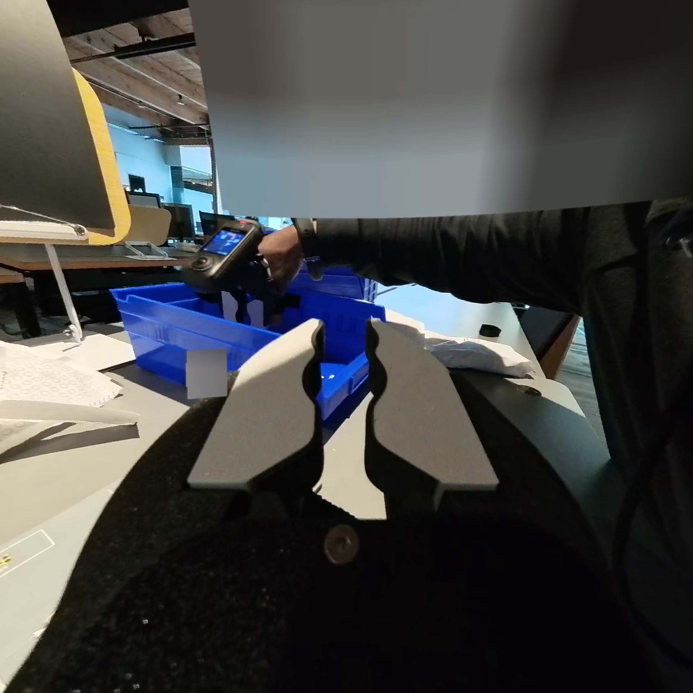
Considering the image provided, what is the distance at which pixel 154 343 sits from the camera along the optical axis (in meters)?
0.344

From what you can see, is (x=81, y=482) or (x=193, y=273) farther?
(x=193, y=273)

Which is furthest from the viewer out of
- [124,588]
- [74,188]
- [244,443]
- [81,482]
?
[74,188]

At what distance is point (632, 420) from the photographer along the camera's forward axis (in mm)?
233

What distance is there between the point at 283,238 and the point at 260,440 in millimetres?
385

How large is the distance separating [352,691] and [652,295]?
0.278 meters

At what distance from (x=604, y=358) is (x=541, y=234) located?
14.0 centimetres

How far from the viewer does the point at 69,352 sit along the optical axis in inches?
15.35

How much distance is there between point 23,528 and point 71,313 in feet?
1.131

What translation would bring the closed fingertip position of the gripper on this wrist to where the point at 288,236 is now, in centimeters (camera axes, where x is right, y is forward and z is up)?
(-8.0, 26.7, 14.5)

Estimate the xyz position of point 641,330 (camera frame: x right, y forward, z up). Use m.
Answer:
(0.220, 0.217, 0.012)

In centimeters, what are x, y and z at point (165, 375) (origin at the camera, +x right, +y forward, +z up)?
(-22.6, 36.3, -3.6)

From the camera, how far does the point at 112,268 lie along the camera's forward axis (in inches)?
60.54

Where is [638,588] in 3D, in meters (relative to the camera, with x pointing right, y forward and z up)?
(0.187, 0.186, -0.155)

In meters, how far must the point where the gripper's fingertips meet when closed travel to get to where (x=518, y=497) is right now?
0.100

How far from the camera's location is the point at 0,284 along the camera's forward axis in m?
1.271

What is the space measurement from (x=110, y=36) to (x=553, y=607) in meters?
6.490

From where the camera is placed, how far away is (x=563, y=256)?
30.1 cm

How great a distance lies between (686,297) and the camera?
17.6cm

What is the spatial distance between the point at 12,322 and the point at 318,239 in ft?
7.098

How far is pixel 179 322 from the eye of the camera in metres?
0.308

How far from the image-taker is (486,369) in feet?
1.596

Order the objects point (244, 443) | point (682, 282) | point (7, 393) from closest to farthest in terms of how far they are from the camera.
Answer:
point (244, 443) → point (682, 282) → point (7, 393)

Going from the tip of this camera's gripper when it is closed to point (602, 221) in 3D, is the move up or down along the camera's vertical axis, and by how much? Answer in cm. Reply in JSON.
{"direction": "up", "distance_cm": 9.7}

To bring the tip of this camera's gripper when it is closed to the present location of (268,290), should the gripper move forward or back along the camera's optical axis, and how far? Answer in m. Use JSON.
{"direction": "forward", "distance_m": 0.253}

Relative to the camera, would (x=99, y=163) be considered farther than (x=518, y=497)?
Yes
